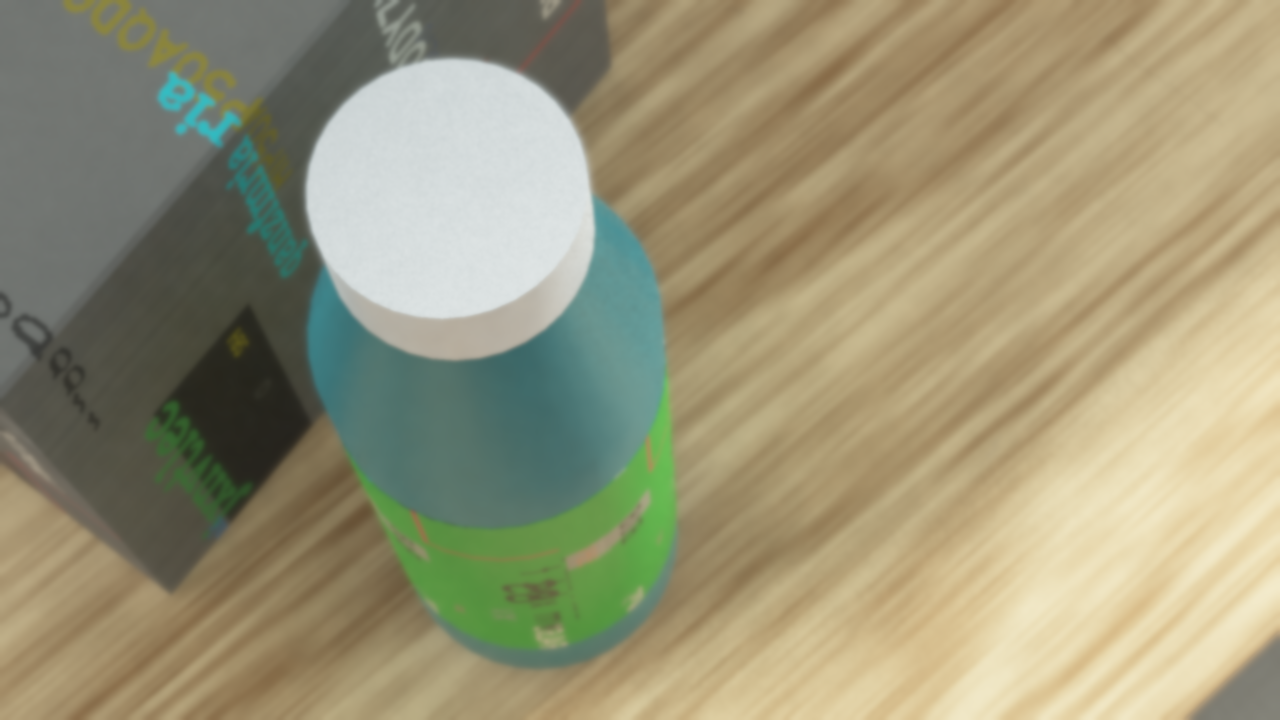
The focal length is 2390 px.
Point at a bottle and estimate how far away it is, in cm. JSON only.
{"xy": [494, 362], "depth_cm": 26.6}
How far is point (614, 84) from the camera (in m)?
0.412
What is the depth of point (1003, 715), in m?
0.374
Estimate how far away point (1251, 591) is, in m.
0.379
